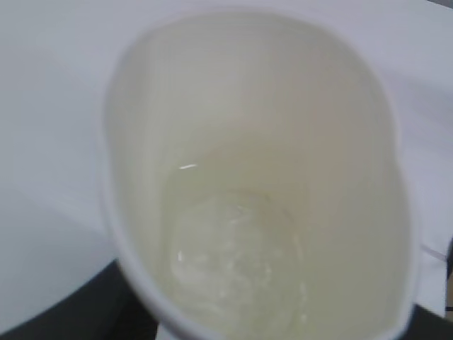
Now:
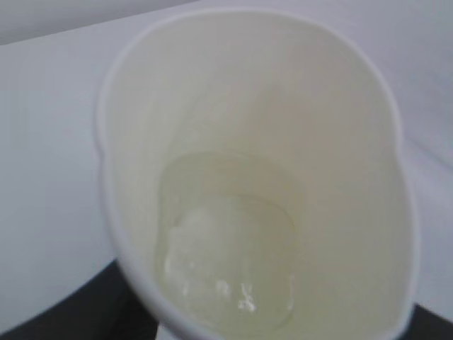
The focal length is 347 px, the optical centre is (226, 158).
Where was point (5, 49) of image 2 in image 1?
out of view
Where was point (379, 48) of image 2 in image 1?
[142, 13]
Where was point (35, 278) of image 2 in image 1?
out of view
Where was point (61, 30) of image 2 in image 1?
out of view
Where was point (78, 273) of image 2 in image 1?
out of view
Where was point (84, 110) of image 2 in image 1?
out of view
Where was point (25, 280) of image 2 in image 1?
out of view
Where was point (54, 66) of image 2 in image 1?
out of view
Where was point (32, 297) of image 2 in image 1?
out of view
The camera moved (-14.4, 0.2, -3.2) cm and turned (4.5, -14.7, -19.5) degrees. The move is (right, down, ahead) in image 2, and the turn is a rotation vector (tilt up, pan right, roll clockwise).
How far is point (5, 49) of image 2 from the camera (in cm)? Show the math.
In image 1: out of view, so can't triangulate
Estimated depth ≈ 36.4 cm
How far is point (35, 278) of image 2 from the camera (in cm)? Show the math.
In image 1: out of view, so can't triangulate
Estimated depth ≈ 22.0 cm
